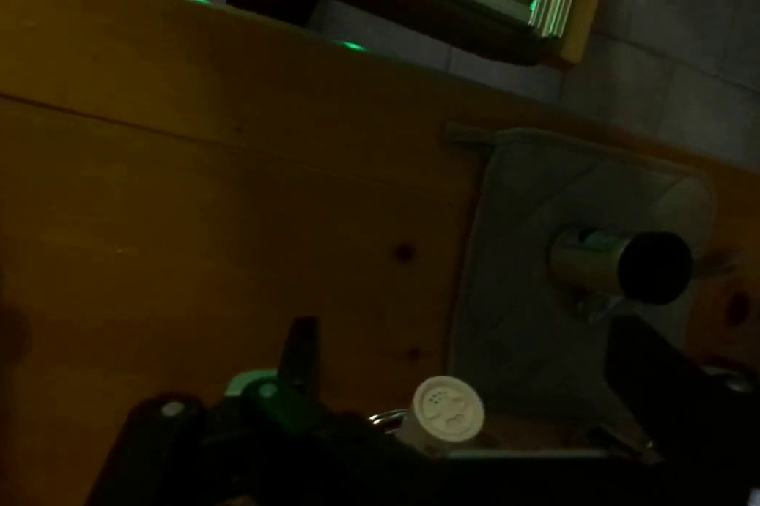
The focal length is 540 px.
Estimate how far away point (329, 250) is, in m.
0.365
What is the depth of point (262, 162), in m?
0.345
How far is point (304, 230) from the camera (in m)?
0.359
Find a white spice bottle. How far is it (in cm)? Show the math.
Location: (448, 408)
Opposite edges: (411, 400), (477, 434)
Span in pixels = sqrt((477 - 411)^2 + (434 - 400)^2) = 74 px
Real span ≈ 4.0 cm
Distance from the camera = focal length * real span / span in pixels = 540 * 4.0 / 74 = 29.2 cm
